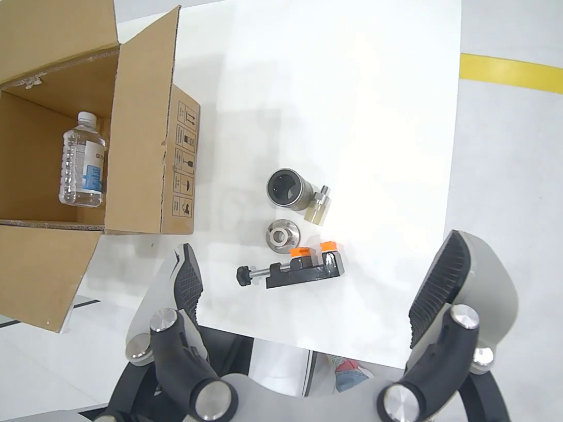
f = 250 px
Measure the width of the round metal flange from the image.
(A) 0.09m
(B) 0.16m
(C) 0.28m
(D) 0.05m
D

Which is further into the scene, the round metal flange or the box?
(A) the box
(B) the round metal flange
B

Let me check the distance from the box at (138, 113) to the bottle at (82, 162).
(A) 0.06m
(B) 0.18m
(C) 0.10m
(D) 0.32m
D

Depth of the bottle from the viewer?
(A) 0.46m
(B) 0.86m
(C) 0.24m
A

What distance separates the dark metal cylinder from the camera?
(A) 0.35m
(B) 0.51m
A

